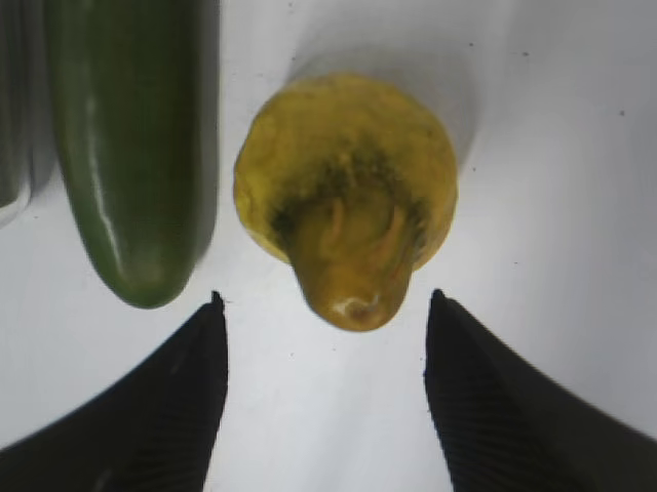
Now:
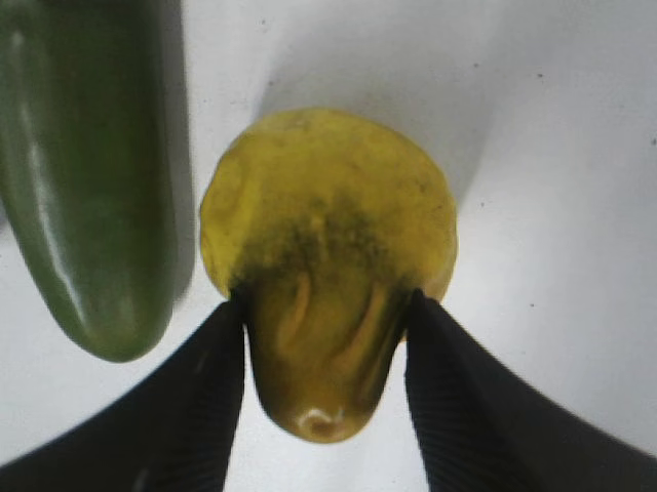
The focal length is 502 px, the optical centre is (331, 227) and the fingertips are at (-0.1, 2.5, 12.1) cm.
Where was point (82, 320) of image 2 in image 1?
[118, 261]
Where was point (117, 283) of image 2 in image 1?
[152, 229]
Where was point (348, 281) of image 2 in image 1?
[374, 202]
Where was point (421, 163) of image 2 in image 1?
[426, 116]
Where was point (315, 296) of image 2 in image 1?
[348, 213]
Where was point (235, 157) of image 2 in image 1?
[270, 112]
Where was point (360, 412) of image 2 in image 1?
[391, 302]
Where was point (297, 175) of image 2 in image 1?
[325, 121]
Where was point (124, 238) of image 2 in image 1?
[161, 187]
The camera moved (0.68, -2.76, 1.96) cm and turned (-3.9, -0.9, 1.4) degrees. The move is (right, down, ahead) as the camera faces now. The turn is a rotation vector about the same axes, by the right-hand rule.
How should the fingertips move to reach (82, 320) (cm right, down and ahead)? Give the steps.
In image 1: (118, 261)
Lens distortion: small
Corrected for the turn = (118, 261) rotated by (3.9, 0.9, -1.4) degrees = (128, 232)
Disparity in y = 232 - 320 = -88 px
Pixels from centre = 232 - 227 = 5 px
Depth = (focal length * move down - pixels from centre * move ahead) / disparity = (502 * (-2.76) - 5 * 1.96) / (-88) = (-1385.52 - 9.8) / (-88) = -1395.32 / (-88) = 15.9 cm
Right of the camera = (x - centre x) * depth / focal length = (82 - 331) * 15.9 / 502 = -7.9 cm
Down from the camera = (y - centre y) * depth / focal length = (320 - 227) * 15.9 / 502 = 2.9 cm
Offset = (right, down, depth) - fingertips = (-7.9, 2.9, 15.9) - (-0.1, 2.5, 12.1) = (-7.8, 0.4, 3.8) cm
Would closing now pinch that exact spot? no
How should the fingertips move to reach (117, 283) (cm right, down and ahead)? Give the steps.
In image 1: (152, 229)
Lens distortion: small
Corrected for the turn = (152, 229) rotated by (3.9, 0.9, -1.4) degrees = (160, 199)
Disparity in y = 199 - 283 = -84 px
Pixels from centre = 199 - 227 = -28 px
Depth = (focal length * move down - pixels from centre * move ahead) / disparity = (502 * (-2.76) - (-28) * 1.96) / (-84) = (-1385.52 - (-54.88)) / (-84) = -1330.64 / (-84) = 15.8 cm
Right of the camera = (x - centre x) * depth / focal length = (117 - 331) * 15.8 / 502 = -6.7 cm
Down from the camera = (y - centre y) * depth / focal length = (283 - 227) * 15.8 / 502 = 1.8 cm
Offset = (right, down, depth) - fingertips = (-6.7, 1.8, 15.8) - (-0.1, 2.5, 12.1) = (-6.6, -0.7, 3.7) cm
Would closing now pinch that exact spot? no
